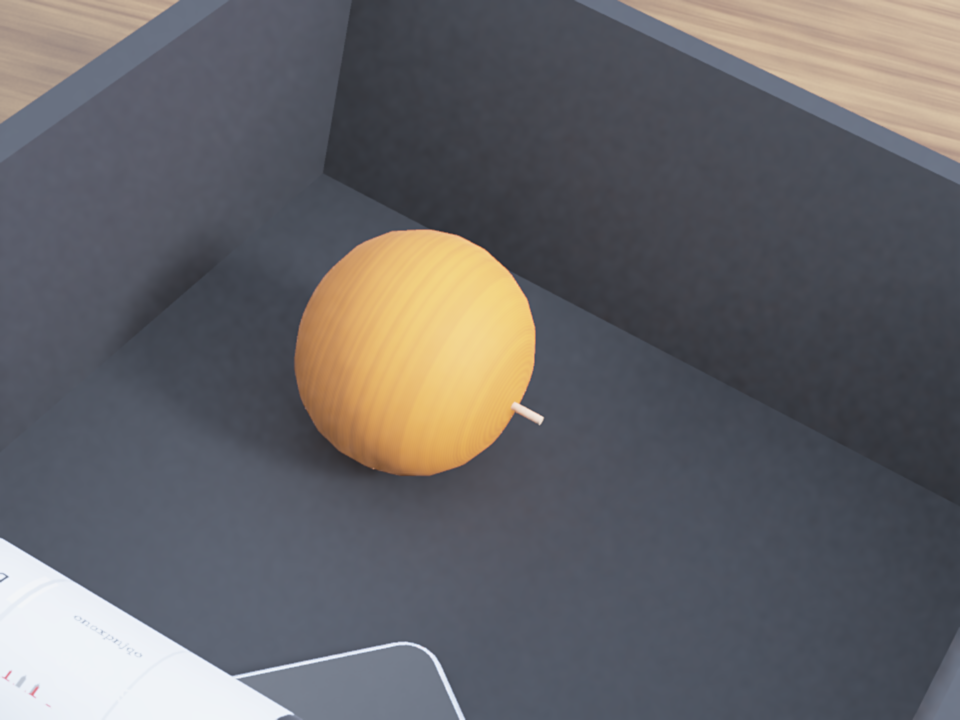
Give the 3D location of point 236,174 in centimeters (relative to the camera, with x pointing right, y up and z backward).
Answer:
(-8.2, 6.3, -66.3)

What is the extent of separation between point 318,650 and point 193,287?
0.158m

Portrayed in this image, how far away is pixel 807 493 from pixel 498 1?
19.4 centimetres

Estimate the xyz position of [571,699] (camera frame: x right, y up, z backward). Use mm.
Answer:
(27, -100, -578)

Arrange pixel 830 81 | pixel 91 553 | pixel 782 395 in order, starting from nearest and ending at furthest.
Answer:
pixel 91 553
pixel 782 395
pixel 830 81

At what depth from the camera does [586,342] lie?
2.268ft

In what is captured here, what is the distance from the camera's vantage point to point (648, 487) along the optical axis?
64.6 centimetres

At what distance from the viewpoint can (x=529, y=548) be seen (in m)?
0.617

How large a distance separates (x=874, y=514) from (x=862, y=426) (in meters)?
0.032

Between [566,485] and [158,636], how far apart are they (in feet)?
0.621

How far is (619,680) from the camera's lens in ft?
1.923

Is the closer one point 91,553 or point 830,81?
point 91,553

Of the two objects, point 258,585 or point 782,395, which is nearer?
point 258,585

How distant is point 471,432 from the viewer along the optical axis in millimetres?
593

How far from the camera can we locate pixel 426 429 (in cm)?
58.4

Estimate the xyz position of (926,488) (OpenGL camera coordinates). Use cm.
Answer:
(15.3, -4.4, -67.0)

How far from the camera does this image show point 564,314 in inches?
27.55

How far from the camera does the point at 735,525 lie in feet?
2.103

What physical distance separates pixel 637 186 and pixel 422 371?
126 millimetres

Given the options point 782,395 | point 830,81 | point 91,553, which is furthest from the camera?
point 830,81

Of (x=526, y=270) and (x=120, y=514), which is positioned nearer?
(x=120, y=514)

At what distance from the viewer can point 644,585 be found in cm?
61.5

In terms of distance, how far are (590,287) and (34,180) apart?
0.225 metres
